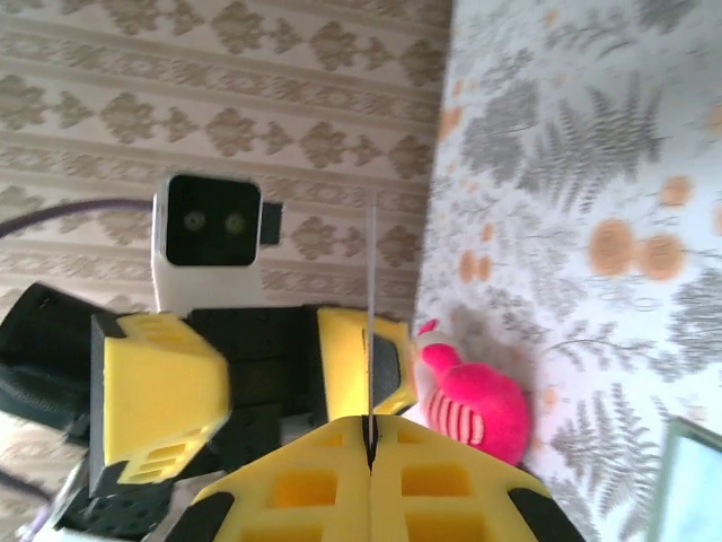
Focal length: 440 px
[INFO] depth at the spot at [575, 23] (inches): 14
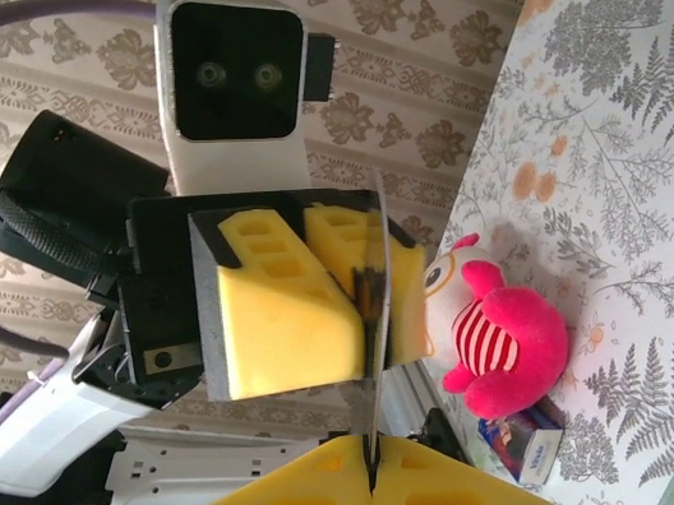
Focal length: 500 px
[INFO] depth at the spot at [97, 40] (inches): 24
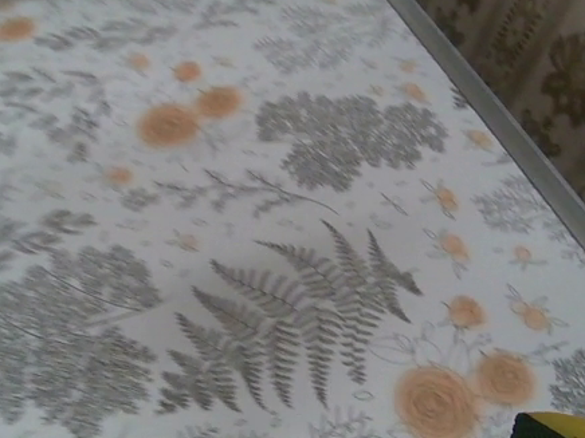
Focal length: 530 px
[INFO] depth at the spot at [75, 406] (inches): 10
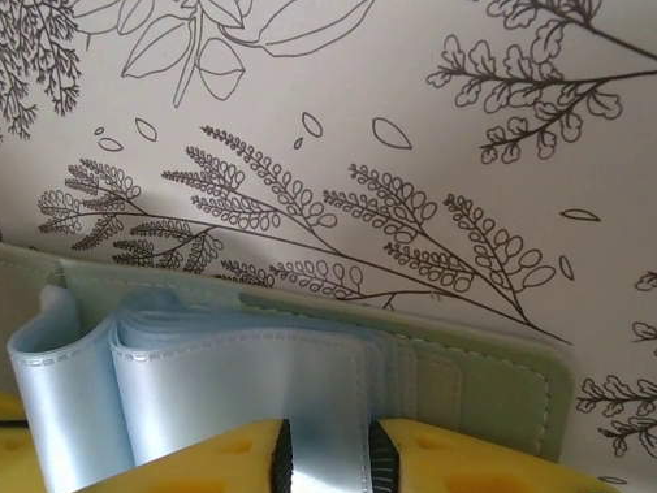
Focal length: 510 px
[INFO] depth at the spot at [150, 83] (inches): 4
